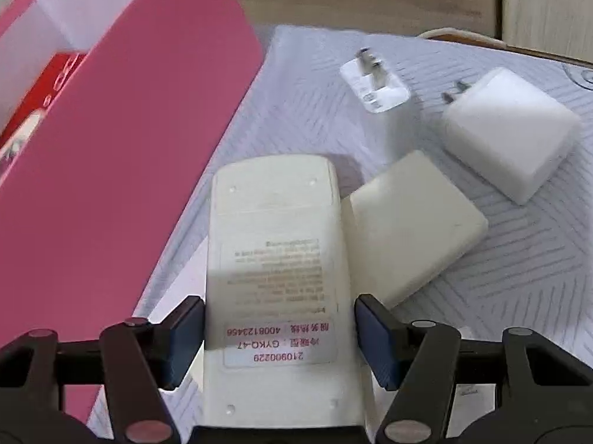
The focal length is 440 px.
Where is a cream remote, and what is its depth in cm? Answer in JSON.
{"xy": [281, 352], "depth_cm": 12.6}
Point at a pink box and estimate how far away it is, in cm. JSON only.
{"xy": [72, 235], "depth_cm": 17.4}
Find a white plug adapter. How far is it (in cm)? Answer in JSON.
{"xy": [503, 127], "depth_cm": 18.0}
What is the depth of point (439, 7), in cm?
55.2
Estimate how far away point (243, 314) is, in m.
0.14
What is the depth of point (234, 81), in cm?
26.0
